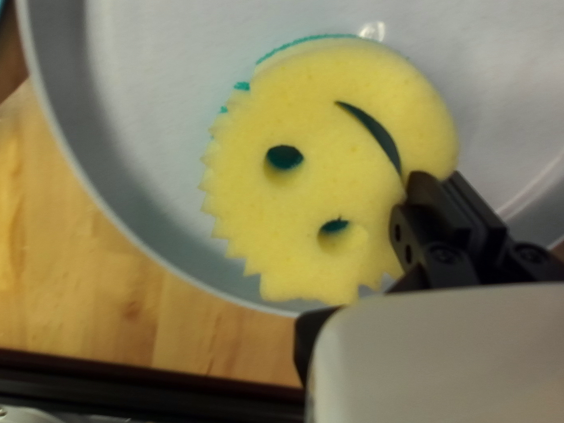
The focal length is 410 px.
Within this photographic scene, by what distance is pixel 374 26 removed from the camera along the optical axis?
168mm

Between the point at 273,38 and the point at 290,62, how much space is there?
0.038m

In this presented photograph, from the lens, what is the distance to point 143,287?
21.8 centimetres

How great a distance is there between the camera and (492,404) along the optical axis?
0.061 m

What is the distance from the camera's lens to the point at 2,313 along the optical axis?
0.220m

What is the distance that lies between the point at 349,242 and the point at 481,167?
81mm

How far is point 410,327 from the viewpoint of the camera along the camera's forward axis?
0.073 m

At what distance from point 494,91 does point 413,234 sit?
94 mm

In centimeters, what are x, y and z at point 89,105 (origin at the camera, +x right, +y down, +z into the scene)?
(-7.8, -4.3, 16.6)

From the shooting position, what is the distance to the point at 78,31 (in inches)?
6.14

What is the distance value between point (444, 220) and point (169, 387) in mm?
188

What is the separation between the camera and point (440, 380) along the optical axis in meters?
0.065

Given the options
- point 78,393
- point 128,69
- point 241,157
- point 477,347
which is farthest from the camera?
point 78,393

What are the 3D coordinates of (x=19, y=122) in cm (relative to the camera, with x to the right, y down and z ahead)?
(-11.4, -3.9, 17.6)

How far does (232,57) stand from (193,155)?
4.5cm

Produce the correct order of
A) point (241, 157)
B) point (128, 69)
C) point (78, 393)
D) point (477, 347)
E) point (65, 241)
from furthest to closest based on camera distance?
point (78, 393)
point (65, 241)
point (128, 69)
point (241, 157)
point (477, 347)

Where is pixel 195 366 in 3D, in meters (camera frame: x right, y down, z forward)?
(-0.051, 0.091, 0.245)

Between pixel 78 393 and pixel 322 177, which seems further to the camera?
pixel 78 393

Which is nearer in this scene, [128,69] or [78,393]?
[128,69]

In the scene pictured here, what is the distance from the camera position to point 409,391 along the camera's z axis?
0.211 ft

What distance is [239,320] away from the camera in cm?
23.2

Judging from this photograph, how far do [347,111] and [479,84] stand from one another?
0.253 feet
